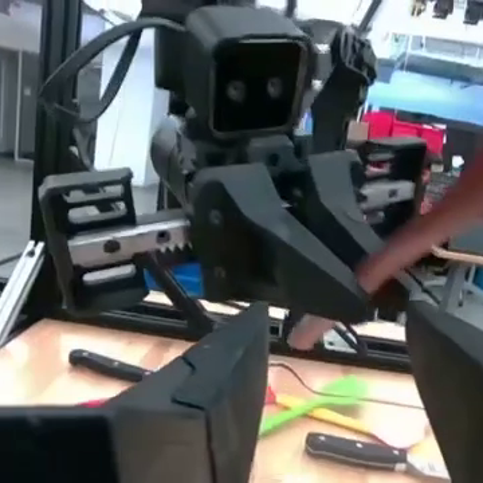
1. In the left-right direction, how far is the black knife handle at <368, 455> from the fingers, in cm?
Right by 5.9 cm.
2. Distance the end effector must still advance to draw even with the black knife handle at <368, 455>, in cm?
Around 22.1 cm.
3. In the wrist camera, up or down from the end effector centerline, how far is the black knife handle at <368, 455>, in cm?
Down by 28.7 cm.
